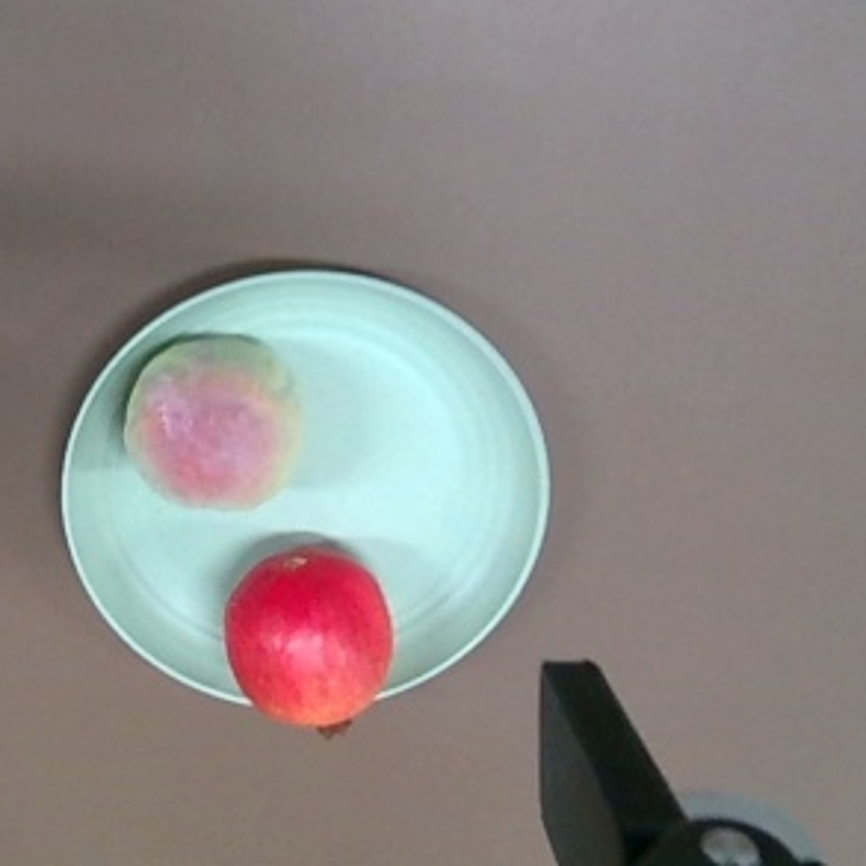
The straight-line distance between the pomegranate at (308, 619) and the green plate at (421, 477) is 8.8 cm.
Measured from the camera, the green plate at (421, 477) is 54.9 cm away.
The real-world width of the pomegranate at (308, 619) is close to 7.6 cm.
